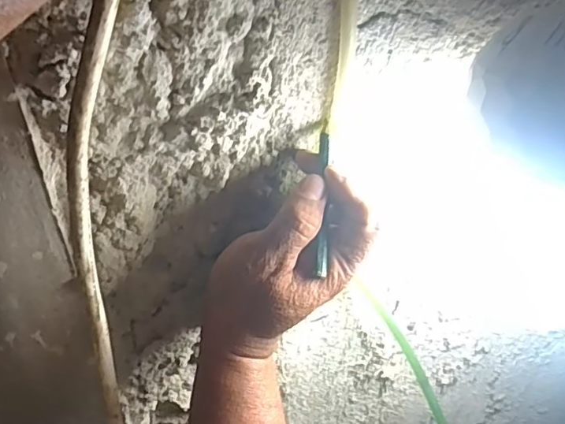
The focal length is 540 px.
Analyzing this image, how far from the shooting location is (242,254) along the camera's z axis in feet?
0.99

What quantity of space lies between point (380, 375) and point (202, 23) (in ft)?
1.35

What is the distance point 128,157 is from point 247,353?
133mm

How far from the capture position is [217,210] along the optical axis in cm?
33.9

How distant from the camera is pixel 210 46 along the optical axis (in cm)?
26.6

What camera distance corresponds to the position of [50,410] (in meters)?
0.39

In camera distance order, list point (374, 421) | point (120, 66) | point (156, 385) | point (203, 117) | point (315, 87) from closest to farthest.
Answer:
1. point (120, 66)
2. point (203, 117)
3. point (315, 87)
4. point (156, 385)
5. point (374, 421)

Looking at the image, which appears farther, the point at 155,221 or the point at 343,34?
the point at 155,221

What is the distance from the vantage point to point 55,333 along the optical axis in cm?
34.2

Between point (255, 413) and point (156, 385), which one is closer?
point (255, 413)

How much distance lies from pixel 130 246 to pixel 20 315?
0.271 ft

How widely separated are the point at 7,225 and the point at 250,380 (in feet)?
0.53

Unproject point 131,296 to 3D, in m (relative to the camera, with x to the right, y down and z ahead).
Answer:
(-0.097, 0.055, 0.347)

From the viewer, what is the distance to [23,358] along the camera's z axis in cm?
34.9

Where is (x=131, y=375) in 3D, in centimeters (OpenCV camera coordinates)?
(-11.2, 12.2, 40.1)

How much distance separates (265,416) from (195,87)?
19.5cm

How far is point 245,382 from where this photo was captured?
32.1 cm

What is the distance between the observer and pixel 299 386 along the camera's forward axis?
1.694ft

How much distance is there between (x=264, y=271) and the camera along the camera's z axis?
301 mm

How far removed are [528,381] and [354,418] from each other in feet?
0.80

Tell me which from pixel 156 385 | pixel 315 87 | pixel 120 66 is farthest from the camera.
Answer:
pixel 156 385

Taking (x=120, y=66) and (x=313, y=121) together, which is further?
(x=313, y=121)

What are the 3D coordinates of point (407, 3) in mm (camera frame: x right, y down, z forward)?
(69, -115, 300)
